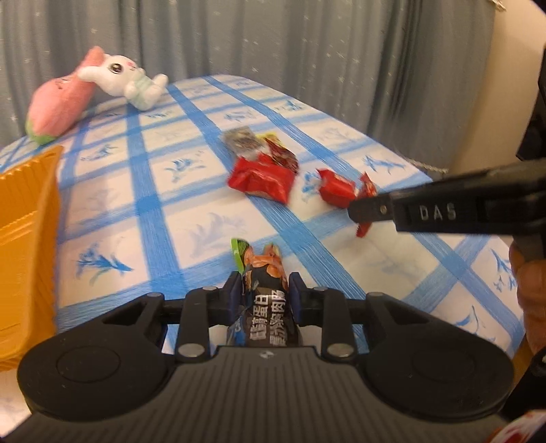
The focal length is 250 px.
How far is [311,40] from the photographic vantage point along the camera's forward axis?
2.828ft

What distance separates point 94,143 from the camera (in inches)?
14.45

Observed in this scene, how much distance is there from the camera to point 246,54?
2.481 ft

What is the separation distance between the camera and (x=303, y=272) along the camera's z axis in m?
0.198

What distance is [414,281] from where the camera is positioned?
7.35 inches

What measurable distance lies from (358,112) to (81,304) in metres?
1.240

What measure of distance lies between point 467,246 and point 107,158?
1.602ft

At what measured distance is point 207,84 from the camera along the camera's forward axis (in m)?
0.612

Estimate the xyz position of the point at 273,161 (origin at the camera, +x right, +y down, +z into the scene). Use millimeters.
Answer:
(8, -60, 279)

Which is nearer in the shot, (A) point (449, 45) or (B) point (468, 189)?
(B) point (468, 189)

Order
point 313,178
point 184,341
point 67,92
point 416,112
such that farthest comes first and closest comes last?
1. point 416,112
2. point 67,92
3. point 313,178
4. point 184,341

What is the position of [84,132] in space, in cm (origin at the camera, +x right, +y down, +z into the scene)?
(-38.1, -17.5, 41.4)

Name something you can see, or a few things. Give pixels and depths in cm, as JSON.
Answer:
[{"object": "dark sausage stick", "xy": [264, 306], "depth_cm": 12.4}]

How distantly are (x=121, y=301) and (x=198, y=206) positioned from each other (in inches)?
4.83

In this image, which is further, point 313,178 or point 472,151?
point 472,151

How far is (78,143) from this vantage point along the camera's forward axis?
0.375m

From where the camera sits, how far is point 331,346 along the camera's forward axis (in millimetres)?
62

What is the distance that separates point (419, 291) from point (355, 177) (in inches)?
6.45
